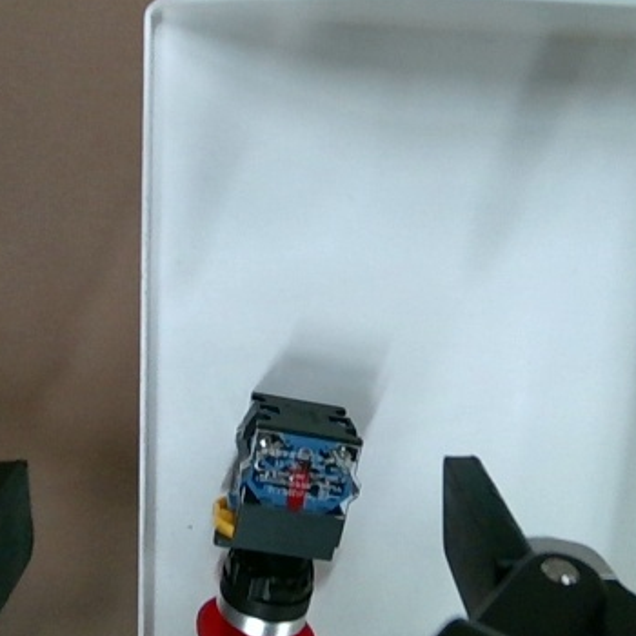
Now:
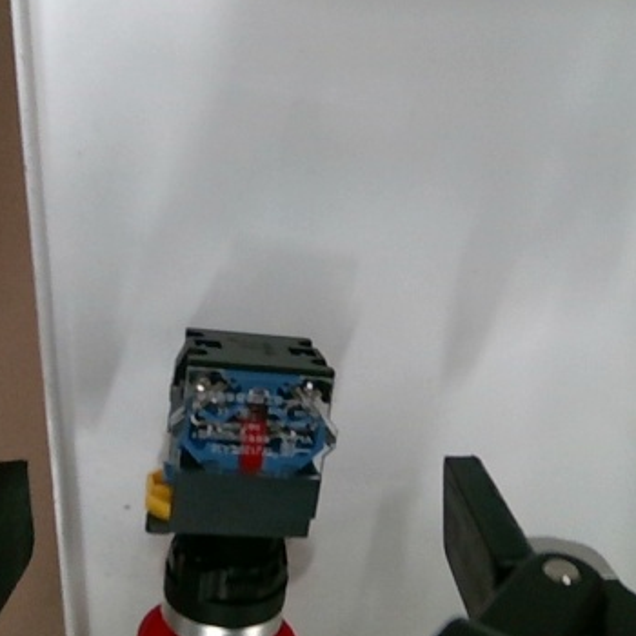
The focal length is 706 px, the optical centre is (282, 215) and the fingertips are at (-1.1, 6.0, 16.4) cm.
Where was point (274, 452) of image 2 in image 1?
[313, 496]
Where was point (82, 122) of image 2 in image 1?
[184, 241]
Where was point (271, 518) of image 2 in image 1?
[306, 544]
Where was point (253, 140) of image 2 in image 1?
[313, 259]
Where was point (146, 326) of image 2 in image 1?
[222, 389]
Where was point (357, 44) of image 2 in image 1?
[396, 192]
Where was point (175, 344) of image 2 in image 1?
[243, 404]
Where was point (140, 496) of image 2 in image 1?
[208, 517]
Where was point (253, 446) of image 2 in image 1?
[298, 490]
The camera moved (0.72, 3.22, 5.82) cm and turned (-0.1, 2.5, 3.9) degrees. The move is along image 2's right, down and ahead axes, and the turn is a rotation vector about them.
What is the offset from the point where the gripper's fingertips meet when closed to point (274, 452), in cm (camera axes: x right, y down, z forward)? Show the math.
Same point in image 1: (313, 496)
Lens distortion: small
With the camera's turn undone = (313, 496) rotated by (0.1, -2.5, -3.9) degrees = (301, 492)
Disparity in y = 492 − 452 = 40 px
Pixels from centre = 492 − 215 = 277 px
Depth = (focal length × move down − pixels from centre × move ahead) ÷ disparity = (706 × 3.22 − 277 × 5.82) ÷ 40 = (2273.32 − 1612.14) ÷ 40 = 661.18 ÷ 40 = 16.5 cm
Right of the camera = (x − centre x) × depth ÷ focal length = (274 − 282) × 16.5 ÷ 706 = -0.2 cm
Down from the camera = (y − centre y) × depth ÷ focal length = (452 − 215) × 16.5 ÷ 706 = 5.5 cm
From the fingertips = (right, down, depth) − fingertips = (-0.2, 5.5, 16.5) − (-1.1, 6.0, 16.4) = (0.9, -0.5, 0.1) cm
Between the fingers? yes
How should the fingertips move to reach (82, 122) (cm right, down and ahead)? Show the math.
Same point in image 1: (184, 241)
Lens distortion: small
With the camera's turn undone = (184, 241) rotated by (0.1, -2.5, -3.9) degrees = (154, 248)
Disparity in y = 248 − 122 = 126 px
Pixels from centre = 248 − 215 = 33 px
Depth = (focal length × move down − pixels from centre × move ahead) ÷ disparity = (706 × 3.22 − 33 × 5.82) ÷ 126 = (2273.32 − 192.06) ÷ 126 = 2081.26 ÷ 126 = 16.5 cm
Right of the camera = (x − centre x) × depth ÷ focal length = (82 − 282) × 16.5 ÷ 706 = -4.7 cm
Down from the camera = (y − centre y) × depth ÷ focal length = (122 − 215) × 16.5 ÷ 706 = -2.2 cm
From the fingertips = (right, down, depth) − fingertips = (-4.7, -2.2, 16.5) − (-1.1, 6.0, 16.4) = (-3.6, -8.2, 0.1) cm
Between the fingers? no
